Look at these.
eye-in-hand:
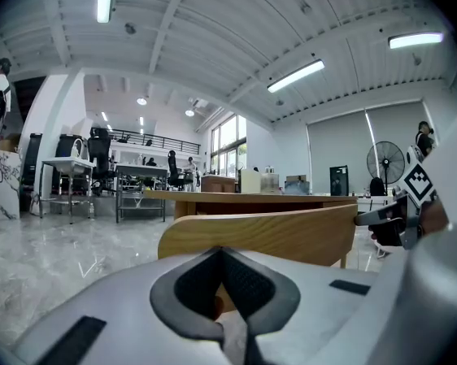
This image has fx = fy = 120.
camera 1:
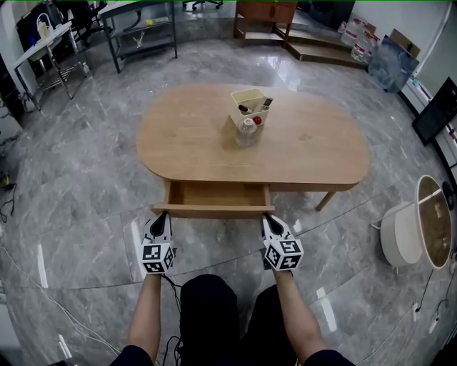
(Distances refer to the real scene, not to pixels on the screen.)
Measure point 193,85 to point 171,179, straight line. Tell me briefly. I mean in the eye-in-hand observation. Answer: About 2.25 m apart.
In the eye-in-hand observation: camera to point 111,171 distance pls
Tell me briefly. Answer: Around 1.70 m.
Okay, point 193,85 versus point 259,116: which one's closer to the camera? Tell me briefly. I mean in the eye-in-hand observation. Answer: Point 193,85.
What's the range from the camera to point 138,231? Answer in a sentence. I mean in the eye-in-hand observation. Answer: It's roughly 1.11 m from the lens.
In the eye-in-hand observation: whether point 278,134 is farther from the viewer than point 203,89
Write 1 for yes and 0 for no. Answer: 1
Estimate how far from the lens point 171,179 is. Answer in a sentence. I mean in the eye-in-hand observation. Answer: It's roughly 2.81 m from the lens.
